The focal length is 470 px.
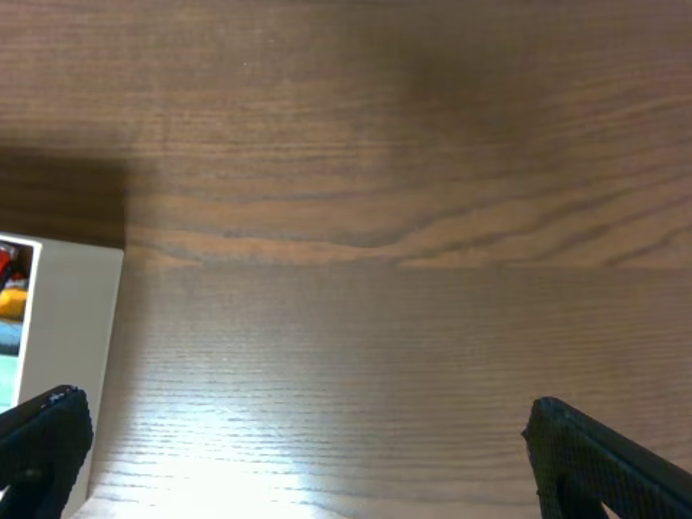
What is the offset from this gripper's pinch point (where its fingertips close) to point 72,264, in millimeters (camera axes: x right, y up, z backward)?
(-152, 31, -167)

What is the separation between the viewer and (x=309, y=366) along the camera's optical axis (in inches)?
13.05

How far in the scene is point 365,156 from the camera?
0.338 metres

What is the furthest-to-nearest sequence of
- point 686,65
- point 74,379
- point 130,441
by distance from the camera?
point 686,65
point 130,441
point 74,379

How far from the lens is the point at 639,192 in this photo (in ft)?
1.137

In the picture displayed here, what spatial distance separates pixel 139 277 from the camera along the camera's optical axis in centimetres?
32.7

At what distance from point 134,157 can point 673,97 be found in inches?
15.31

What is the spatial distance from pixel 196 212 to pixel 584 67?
297 mm

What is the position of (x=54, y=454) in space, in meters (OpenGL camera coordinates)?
(-0.054, -0.036, -0.081)

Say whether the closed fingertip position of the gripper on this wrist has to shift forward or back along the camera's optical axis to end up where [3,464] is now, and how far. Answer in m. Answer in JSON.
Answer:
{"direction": "back", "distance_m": 0.027}

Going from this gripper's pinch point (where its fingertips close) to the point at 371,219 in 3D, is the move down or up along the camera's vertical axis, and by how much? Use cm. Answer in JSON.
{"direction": "up", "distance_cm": 6.3}

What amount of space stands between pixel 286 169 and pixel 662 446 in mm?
325

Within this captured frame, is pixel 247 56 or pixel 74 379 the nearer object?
pixel 74 379

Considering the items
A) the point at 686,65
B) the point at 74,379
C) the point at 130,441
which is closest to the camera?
the point at 74,379

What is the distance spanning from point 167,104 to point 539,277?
11.61 inches

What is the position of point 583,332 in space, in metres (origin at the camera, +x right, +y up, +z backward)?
(0.165, -0.051, -0.341)

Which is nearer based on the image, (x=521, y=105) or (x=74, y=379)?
(x=74, y=379)

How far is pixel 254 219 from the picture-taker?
0.333m

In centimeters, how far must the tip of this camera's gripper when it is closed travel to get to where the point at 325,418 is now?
24.9

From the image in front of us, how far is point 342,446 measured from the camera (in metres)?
0.331

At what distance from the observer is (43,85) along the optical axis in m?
0.328

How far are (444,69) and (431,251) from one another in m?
0.132

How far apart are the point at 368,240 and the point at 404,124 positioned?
0.087 m

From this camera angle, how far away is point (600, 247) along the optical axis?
1.128ft

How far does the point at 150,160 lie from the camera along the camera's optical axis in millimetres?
330

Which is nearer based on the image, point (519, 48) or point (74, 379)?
point (74, 379)

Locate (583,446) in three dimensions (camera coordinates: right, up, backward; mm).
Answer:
(38, -30, -79)
